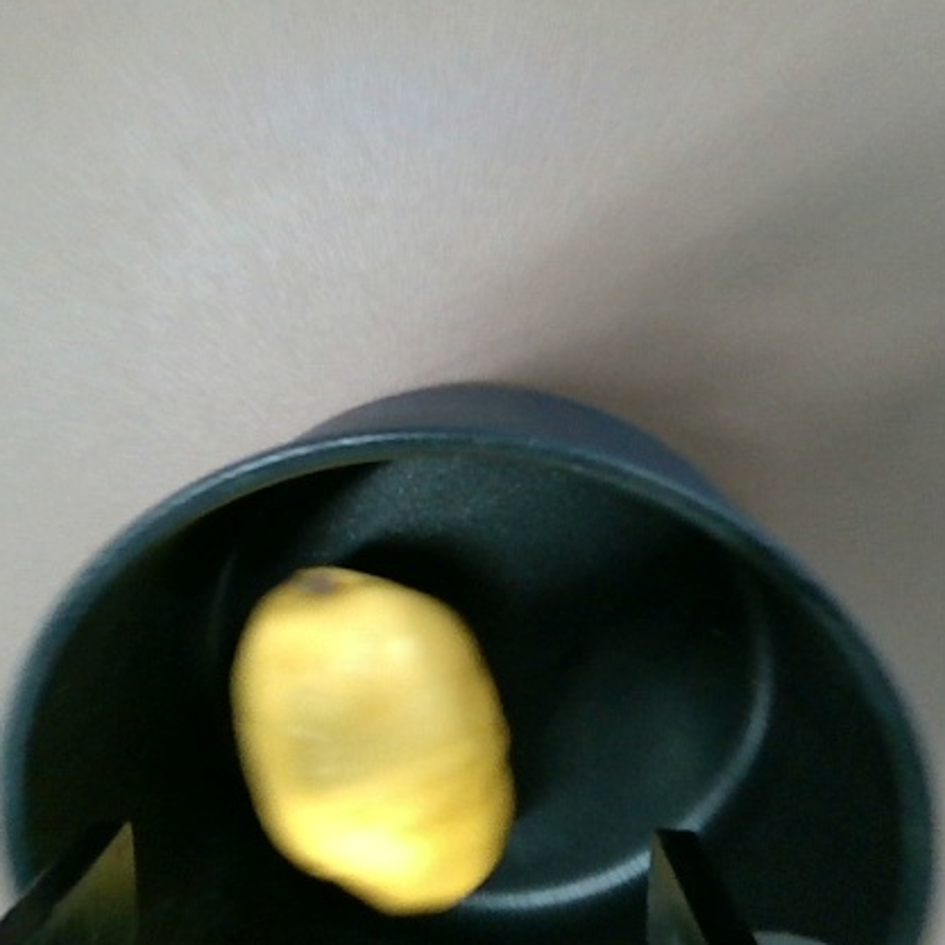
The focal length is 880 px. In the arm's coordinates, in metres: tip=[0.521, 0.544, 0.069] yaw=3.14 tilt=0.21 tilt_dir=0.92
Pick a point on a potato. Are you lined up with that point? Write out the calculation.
Potato: pixel (372, 739)
Spot straight below the gripper: (418, 778)
Gap right in the image ≈ -0.009 m
Gap up in the image ≈ 0.009 m
Image right, in the arm's axes = (cos(yaw), sin(yaw)) = (cos(3.14), sin(3.14)) = (-1.000, 0.002)
Image up, in the arm's axes = (-sin(yaw), cos(yaw)) = (-0.002, -1.000)
Move = gap right * image right + gap up * image up = -0.009 * (-1.000, 0.002) + 0.009 * (-0.002, -1.000) = (0.009, -0.009) m
New position = tip + move = (0.521, 0.544) + (0.009, -0.009) = (0.530, 0.535) m
Length of the move = sqrt(0.009^2 + (-0.009)^2) = 0.013 m
Lined up (within 0.02 m)? 0.013 < 0.02, so yes
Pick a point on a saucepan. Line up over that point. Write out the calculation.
Saucepan: pixel (633, 705)
Spot straight below the gripper: (418, 778)
Gap right in the image ≈ 0.049 m
Gap up in the image ≈ -0.007 m (measured in the arm's xy plane; from this camera angle, the point appears above the landing spot)
Image right, in the arm's axes = (cos(yaw), sin(yaw)) = (cos(3.14), sin(3.14)) = (-1.000, 0.002)
Image up, in the arm's axes = (-sin(yaw), cos(yaw)) = (-0.002, -1.000)
Move = gap right * image right + gap up * image up = 0.049 * (-1.000, 0.002) + (-0.007) * (-0.002, -1.000) = (-0.049, 0.007) m
New position = tip + move = (0.521, 0.544) + (-0.049, 0.007) = (0.472, 0.551) m
Length of the move = sqrt((-0.049)^2 + 0.007^2) = 0.049 m
Lined up to begin with (within 0.02 m)? 0.049 >= 0.02, so no
